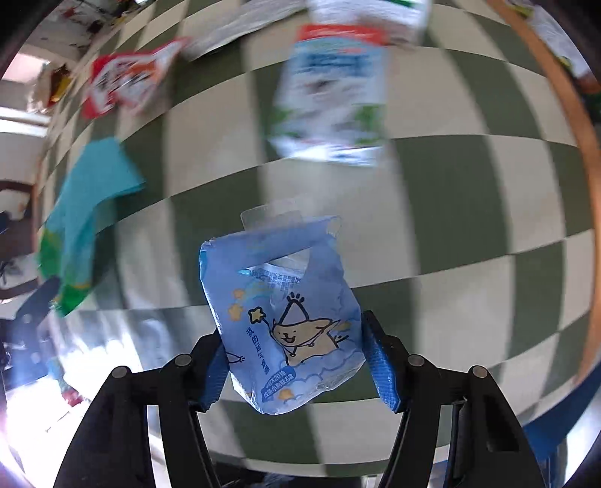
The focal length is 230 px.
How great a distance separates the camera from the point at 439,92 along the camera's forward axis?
108 mm

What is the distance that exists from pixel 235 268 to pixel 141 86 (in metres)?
0.232

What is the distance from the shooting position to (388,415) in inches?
5.41

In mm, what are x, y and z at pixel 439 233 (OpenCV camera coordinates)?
(85, -13, 121)

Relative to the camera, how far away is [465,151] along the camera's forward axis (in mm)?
110

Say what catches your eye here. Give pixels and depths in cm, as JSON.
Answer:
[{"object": "light blue snack packet", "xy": [285, 300], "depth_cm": 9.6}]

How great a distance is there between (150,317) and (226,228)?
0.117 meters

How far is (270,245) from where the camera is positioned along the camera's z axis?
9.6 cm

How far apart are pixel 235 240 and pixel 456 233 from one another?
0.413 ft

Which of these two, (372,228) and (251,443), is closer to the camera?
(372,228)

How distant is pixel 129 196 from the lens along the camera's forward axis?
16.9cm

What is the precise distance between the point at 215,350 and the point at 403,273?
0.359 ft

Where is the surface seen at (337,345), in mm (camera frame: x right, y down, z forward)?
(18, 42, 99)

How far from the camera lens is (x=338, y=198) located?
0.133 metres

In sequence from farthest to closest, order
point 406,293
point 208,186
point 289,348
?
point 208,186 → point 406,293 → point 289,348

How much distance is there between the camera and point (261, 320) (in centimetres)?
9.3

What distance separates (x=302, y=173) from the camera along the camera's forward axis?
0.447 ft

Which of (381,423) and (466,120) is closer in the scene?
(466,120)
